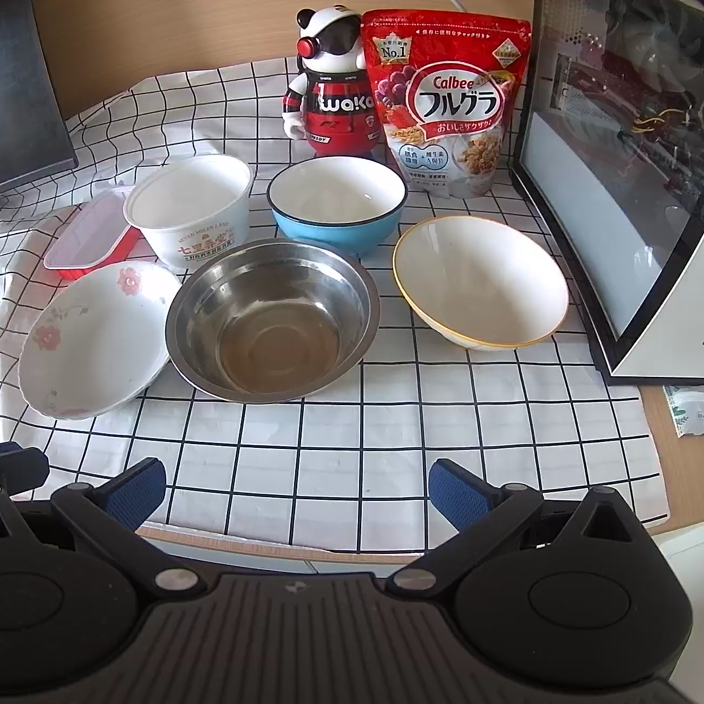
Input: Is the steel bowl at [270, 321] less than 100 mm wide from edge to edge?
Output: No
Input: Judging by the image, which way, down or up, should the blue bowl at [345, 203] go to reach the steel bowl at [270, 321]?
Output: Down
Input: which direction does the white patterned bowl at [93, 350] need to be dragged to reach the blue bowl at [345, 203], right or left?
Output: Right
Input: Looking at the picture, is the blue bowl at [345, 203] down or up from the white patterned bowl at [93, 350]? Just say which.
Output: Up
